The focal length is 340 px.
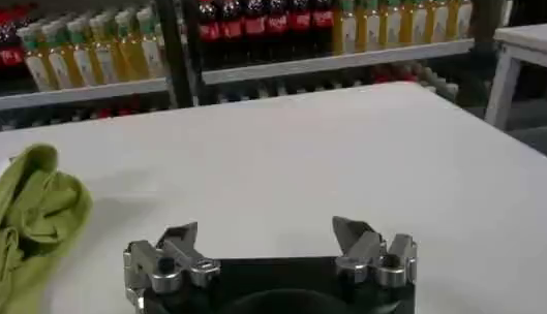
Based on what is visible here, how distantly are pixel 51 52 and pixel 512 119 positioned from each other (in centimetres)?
236.2

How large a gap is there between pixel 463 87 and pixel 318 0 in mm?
617

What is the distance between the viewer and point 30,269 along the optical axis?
0.972ft

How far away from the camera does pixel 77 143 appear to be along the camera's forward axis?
21.16 inches

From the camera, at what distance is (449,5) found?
109.6cm

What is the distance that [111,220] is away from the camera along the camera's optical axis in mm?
354

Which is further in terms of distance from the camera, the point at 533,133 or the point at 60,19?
the point at 533,133

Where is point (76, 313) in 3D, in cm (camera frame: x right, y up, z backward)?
(-15.2, -12.1, -25.5)

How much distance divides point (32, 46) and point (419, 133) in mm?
1130

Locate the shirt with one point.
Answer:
(13, 233)

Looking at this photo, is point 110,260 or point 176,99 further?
point 176,99

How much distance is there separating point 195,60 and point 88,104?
54.6 centimetres

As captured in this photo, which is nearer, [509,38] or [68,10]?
[509,38]

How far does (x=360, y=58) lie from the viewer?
111.5 cm

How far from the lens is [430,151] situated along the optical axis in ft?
1.433

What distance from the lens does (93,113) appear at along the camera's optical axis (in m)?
1.272

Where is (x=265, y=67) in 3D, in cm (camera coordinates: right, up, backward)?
(-2.8, 28.6, -109.7)

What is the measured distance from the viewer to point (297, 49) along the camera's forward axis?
112.3cm
